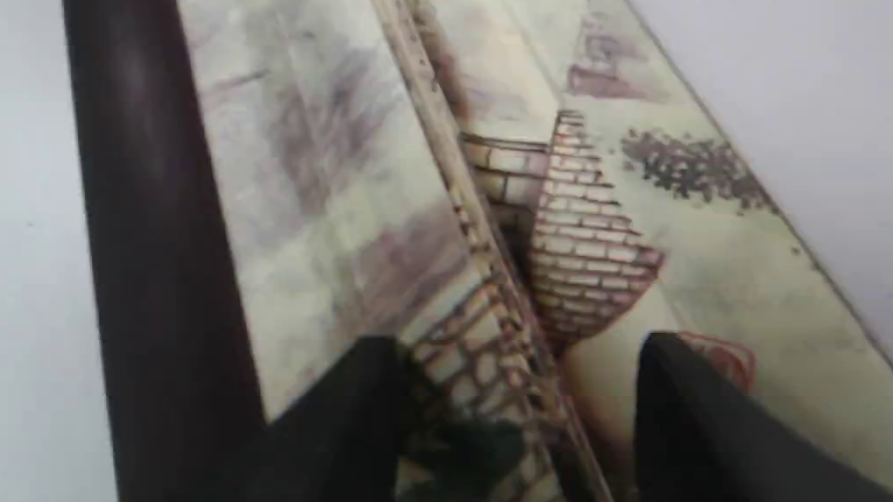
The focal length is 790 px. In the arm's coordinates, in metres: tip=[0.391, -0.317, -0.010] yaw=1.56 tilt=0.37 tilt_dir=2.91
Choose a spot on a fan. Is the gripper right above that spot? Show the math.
Fan: pixel (582, 232)
Spot straight below the gripper: (515, 394)
Gap right in the image ≈ 0.014 m
Gap up in the image ≈ 0.024 m
Image right, in the arm's axes = (cos(yaw), sin(yaw)) = (cos(1.56), sin(1.56)) = (0.011, 1.000)
Image up, in the arm's axes = (-sin(yaw), cos(yaw)) = (-1.000, 0.011)
Move = gap right × image right + gap up × image up = 0.014 × (0.011, 1.000) + 0.024 × (-1.000, 0.011) = (-0.024, 0.014) m
Goal = tip + move = (0.391, -0.317) + (-0.024, 0.014) = (0.367, -0.303) m
Distance to move = √((-0.024)² + 0.014²) = 0.028 m
Lined up (within 0.02 m)? 0.028 ≥ 0.02, so no
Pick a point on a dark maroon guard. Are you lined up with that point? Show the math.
Dark maroon guard: pixel (145, 222)
Spot straight below the gripper: (515, 394)
Gap right in the image ≈ -0.057 m
Gap up in the image ≈ 0.026 m
Image right, in the arm's axes = (cos(yaw), sin(yaw)) = (cos(1.56), sin(1.56)) = (0.011, 1.000)
Image up, in the arm's axes = (-sin(yaw), cos(yaw)) = (-1.000, 0.011)
Move = gap right × image right + gap up × image up = -0.057 × (0.011, 1.000) + 0.026 × (-1.000, 0.011) = (-0.027, -0.057) m
Goal = tip + move = (0.391, -0.317) + (-0.027, -0.057) = (0.364, -0.374) m
Distance to move = √((-0.027)² + (-0.057)²) = 0.063 m
Lined up (within 0.02 m)? 0.063 ≥ 0.02, so no
